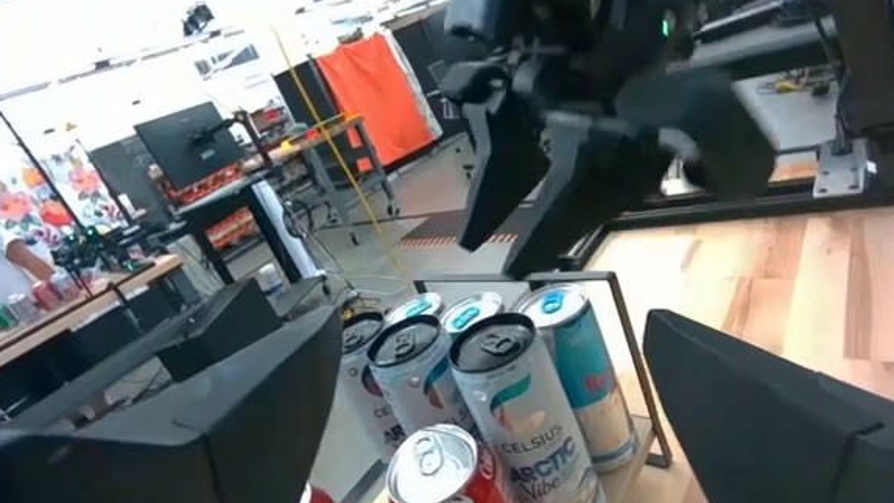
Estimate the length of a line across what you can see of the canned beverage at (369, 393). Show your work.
Actual span: about 10.7 cm
Edges: (355, 317), (381, 456)
Span in the image = sqrt((381 - 355)^2 + (456 - 317)^2) = 141 px
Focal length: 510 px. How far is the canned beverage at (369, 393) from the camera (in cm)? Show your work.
Distance = focal length * actual span / span in the image = 510 * 10.7 / 141 = 38.7 cm
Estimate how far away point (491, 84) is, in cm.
27.7
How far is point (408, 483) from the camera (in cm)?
26.1
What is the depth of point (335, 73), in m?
5.01
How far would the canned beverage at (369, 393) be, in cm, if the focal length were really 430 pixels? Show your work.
Distance = focal length * actual span / span in the image = 430 * 10.7 / 141 = 32.6 cm
